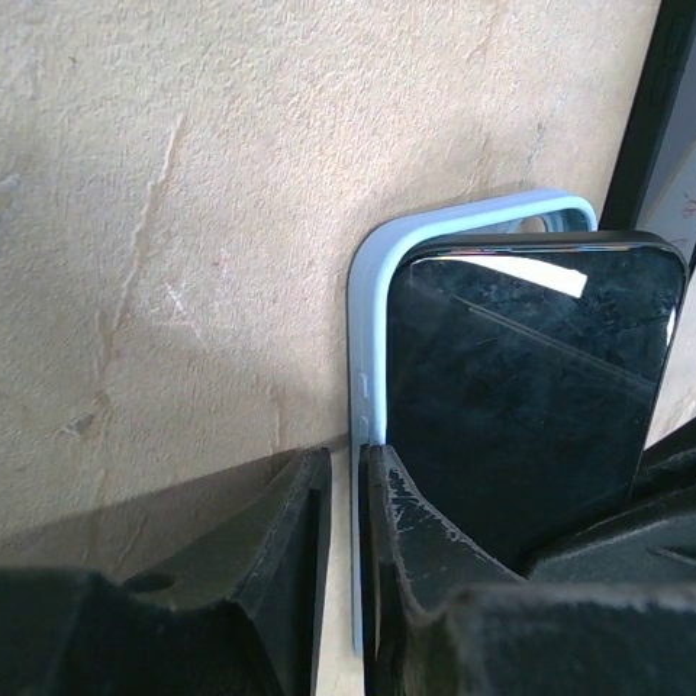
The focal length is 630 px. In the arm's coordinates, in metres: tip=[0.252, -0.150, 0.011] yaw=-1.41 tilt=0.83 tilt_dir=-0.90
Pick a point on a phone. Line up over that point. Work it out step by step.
Phone: at (529, 315)
Spot straight below the gripper: (325, 445)
Offset right in the picture: about 0.041 m
Offset up in the picture: about 0.031 m
Picture right, in the arm's axes = (cos(yaw), sin(yaw)) = (cos(-1.41), sin(-1.41)) = (0.160, -0.987)
Picture up, in the arm's axes = (-sin(yaw), cos(yaw)) = (0.987, 0.160)
Move = offset right * picture right + offset up * picture up = 0.041 * (0.160, -0.987) + 0.031 * (0.987, 0.160) = (0.037, -0.036) m
Target = tip + move = (0.252, -0.150) + (0.037, -0.036) = (0.289, -0.186) m
Length of the move = sqrt(0.037^2 + (-0.036)^2) = 0.052 m
Already lined up (within 0.02 m)? 0.052 >= 0.02, so no
